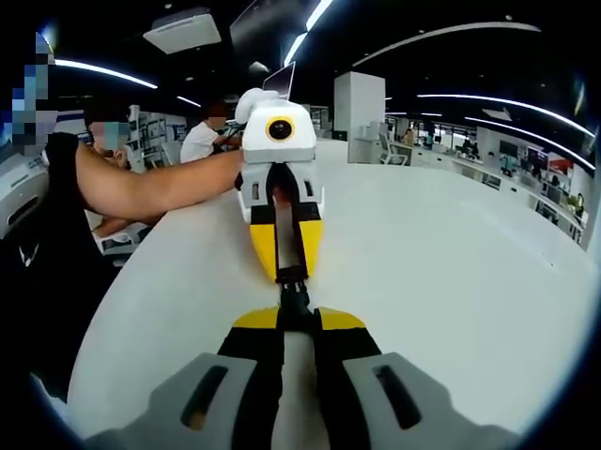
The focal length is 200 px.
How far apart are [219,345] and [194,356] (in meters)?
0.019

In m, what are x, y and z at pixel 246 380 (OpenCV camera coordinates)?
(-0.018, 0.052, 0.049)

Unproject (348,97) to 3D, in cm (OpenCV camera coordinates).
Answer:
(121.4, -310.0, 405.9)

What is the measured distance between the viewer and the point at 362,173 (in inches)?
21.62

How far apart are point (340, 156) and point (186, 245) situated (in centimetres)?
210.3

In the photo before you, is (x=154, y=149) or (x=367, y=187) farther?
(x=154, y=149)

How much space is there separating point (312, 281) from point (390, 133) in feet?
15.384

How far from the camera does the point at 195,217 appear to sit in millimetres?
283

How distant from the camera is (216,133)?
1.475 meters

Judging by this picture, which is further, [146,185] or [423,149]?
[423,149]

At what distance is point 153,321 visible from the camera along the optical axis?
10.9 centimetres

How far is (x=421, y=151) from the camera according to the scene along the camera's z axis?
7.915ft

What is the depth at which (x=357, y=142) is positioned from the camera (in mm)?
4343

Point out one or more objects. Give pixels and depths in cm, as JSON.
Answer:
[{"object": "buckle", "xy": [293, 292], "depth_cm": 14.4}]

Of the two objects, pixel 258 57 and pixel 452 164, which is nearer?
pixel 452 164

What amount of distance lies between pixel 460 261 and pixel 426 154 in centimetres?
289.8

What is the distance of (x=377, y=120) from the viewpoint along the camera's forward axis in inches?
167.40

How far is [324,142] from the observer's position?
198.4cm
